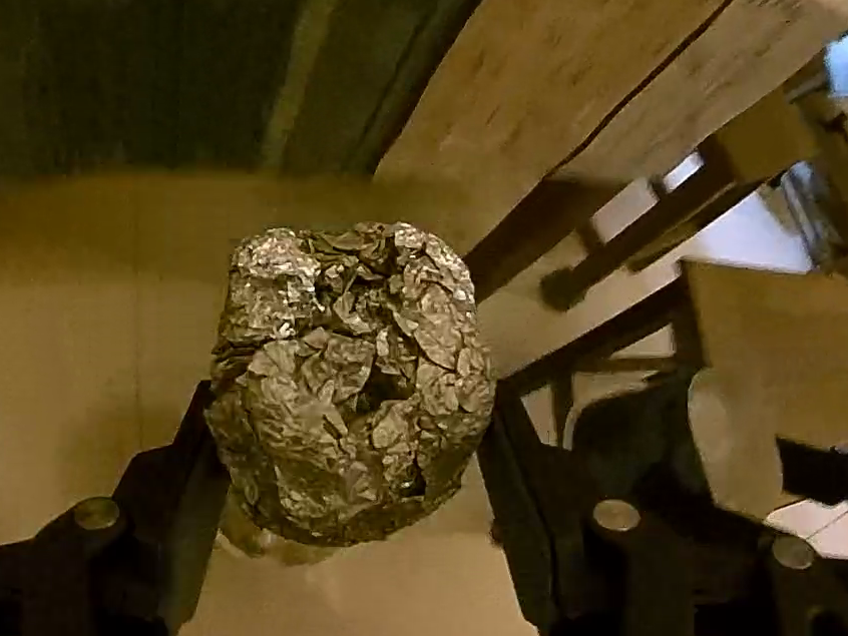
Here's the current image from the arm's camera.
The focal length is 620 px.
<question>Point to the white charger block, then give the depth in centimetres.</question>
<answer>I don't see any white charger block in this image.</answer>
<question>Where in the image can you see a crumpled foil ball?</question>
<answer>(x=353, y=385)</answer>
